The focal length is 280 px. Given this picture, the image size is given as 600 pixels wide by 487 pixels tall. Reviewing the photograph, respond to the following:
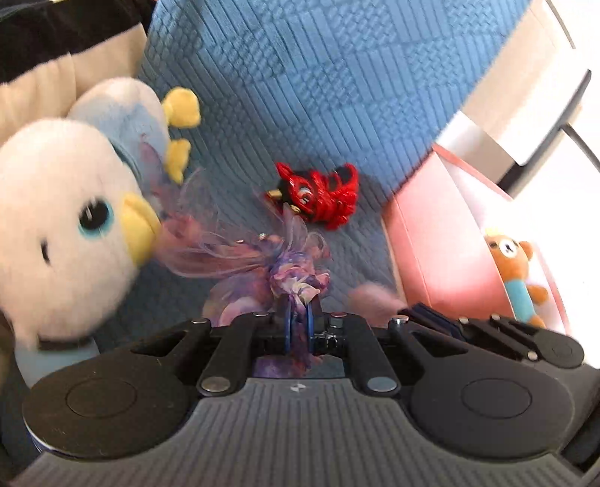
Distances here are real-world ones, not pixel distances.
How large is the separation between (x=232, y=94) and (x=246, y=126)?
4.0cm

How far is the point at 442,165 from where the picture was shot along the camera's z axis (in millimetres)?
296

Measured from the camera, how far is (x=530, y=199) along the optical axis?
1.661 feet

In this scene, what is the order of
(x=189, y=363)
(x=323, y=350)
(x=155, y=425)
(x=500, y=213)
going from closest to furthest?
(x=155, y=425), (x=189, y=363), (x=323, y=350), (x=500, y=213)

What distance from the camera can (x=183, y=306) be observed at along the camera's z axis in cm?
20.7

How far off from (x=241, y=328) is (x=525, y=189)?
738 millimetres

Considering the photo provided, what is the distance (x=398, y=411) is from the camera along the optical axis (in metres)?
0.053

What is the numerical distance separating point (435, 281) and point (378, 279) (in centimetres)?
6.5

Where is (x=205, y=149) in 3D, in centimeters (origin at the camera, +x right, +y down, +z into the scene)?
(-10.8, -10.9, 29.3)

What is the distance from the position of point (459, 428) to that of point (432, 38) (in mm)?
325

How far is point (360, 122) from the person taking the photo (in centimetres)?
29.4

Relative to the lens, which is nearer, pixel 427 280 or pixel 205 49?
pixel 205 49

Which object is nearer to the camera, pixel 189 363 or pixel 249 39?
pixel 189 363

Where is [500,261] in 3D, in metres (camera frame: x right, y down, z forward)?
(0.305, 0.023, 0.355)

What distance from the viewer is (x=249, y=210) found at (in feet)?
0.968

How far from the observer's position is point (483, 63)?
21.9 centimetres

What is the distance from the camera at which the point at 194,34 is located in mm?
210

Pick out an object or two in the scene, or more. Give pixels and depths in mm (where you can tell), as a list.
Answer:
- purple gauze bow [285, 270]
- blue cushion seat [338, 262]: 303 mm
